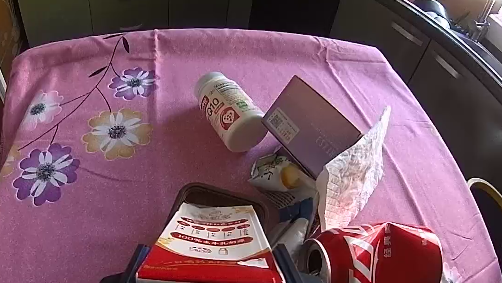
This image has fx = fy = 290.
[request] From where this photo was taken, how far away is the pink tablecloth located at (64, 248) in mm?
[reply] Approximately 204mm
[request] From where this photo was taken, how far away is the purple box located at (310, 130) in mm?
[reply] Approximately 214mm
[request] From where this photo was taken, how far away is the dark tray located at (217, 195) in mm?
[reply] Approximately 218mm
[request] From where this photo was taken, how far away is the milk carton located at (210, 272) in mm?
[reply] Approximately 95mm
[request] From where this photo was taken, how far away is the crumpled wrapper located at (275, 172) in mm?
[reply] Approximately 216mm
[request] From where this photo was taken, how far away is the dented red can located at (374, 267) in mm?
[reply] Approximately 161mm
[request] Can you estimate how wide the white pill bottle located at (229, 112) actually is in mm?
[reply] Approximately 44mm
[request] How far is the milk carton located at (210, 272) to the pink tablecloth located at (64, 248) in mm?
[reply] Approximately 161mm
